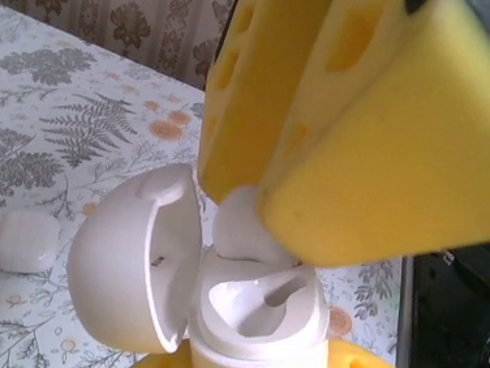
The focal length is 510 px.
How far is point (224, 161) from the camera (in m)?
0.101
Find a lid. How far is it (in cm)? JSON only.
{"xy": [136, 251], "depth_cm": 6.4}
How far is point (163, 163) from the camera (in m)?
0.557
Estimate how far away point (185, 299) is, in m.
0.079
